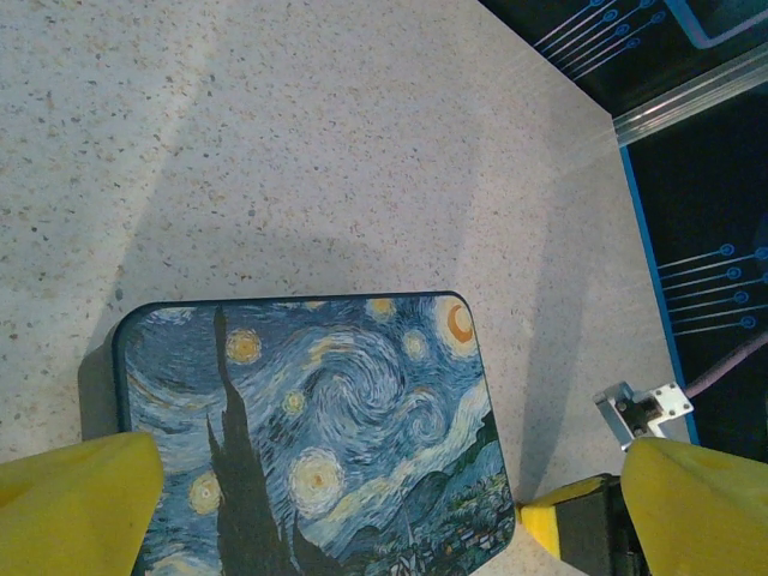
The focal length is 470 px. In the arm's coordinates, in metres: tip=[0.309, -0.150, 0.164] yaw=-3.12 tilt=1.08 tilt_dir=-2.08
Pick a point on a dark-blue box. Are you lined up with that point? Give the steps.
Dark-blue box: at (324, 396)
Spot straight below the gripper: (222, 465)
Gap right in the picture ~ 0.037 m
Gap up in the picture ~ 0.026 m
Picture right, in the arm's axes = (cos(yaw), sin(yaw)) = (cos(-3.12), sin(-3.12)) = (-1.000, -0.022)
Picture up, in the arm's axes = (-sin(yaw), cos(yaw)) = (0.022, -1.000)
Move = gap right * picture right + gap up * picture up = 0.037 * (-1.000, -0.022) + 0.026 * (0.022, -1.000) = (-0.036, -0.027) m
Goal = tip + move = (0.309, -0.150) + (-0.036, -0.027) = (0.273, -0.177) m
Distance to move = sqrt((-0.036)**2 + (-0.027)**2) = 0.045 m
Lined up (within 0.02 m)? 0.045 >= 0.02, so no
